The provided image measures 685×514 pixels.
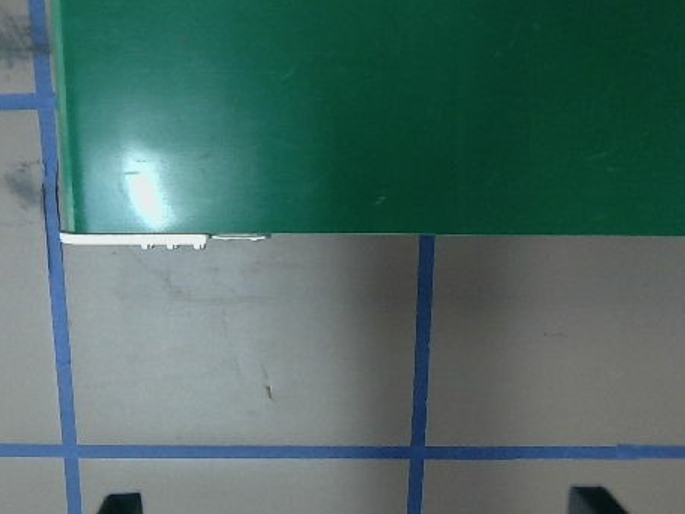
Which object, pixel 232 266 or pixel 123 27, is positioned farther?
pixel 232 266

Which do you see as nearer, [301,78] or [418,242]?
[301,78]

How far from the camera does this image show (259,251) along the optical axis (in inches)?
17.68

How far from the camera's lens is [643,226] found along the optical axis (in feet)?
1.263

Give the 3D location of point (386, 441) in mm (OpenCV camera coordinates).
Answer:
(30, 127, 484)

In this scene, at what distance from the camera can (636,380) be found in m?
0.485

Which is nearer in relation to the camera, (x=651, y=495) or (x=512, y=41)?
(x=512, y=41)

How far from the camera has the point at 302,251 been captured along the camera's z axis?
17.74 inches

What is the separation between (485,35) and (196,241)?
0.186 meters

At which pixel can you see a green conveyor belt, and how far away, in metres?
[412, 89], 0.366 metres

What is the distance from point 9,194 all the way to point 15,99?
0.060 m

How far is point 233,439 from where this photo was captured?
0.478 m

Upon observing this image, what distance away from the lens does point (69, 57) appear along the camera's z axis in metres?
0.351

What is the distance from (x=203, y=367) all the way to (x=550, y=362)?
23.4 cm

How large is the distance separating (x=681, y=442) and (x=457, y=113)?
0.974ft

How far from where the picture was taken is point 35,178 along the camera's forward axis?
16.93 inches

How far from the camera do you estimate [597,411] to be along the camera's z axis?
488 mm

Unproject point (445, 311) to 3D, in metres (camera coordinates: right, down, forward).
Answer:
(0.068, 0.036, 0.465)
